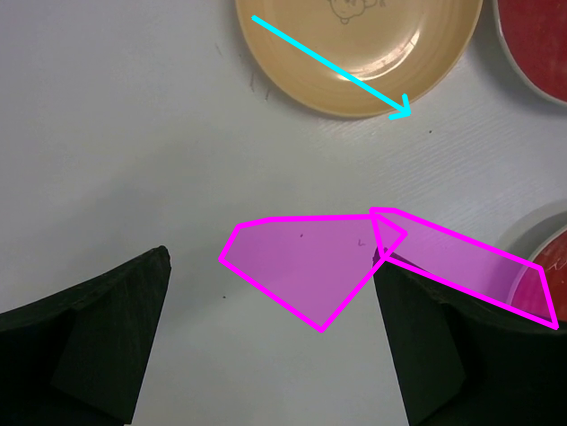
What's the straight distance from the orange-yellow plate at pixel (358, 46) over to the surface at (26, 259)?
The distance is about 36.9 cm.
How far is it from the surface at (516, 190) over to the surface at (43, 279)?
47.0 cm
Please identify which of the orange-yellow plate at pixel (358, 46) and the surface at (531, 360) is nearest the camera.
The surface at (531, 360) is nearer the lens.
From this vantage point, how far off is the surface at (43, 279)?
34.5 cm or so.
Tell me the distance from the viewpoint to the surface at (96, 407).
9.3 cm, roughly.
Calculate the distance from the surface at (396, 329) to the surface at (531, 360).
My estimate is 6.7 cm.
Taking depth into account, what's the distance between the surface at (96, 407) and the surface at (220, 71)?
Approximately 27.7 cm.
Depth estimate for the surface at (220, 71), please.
Maybe 30.7 cm.
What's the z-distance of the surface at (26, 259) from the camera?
Looks like 34.0 cm.
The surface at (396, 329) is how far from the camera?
I'd say 11.9 cm.
